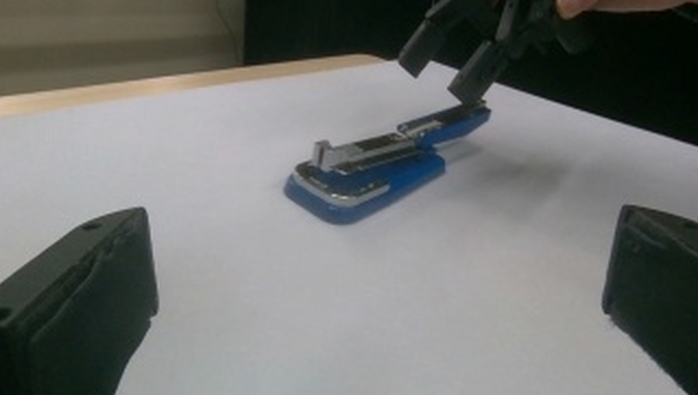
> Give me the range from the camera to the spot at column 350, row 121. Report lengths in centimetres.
about 44.4 cm
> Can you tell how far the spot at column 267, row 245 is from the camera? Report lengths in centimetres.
about 26.2 cm
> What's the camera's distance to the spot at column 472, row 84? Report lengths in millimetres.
about 321 mm
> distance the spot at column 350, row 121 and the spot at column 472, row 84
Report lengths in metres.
about 0.147 m
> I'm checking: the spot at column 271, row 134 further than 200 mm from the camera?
yes
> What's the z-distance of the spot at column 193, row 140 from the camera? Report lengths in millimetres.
about 355 mm
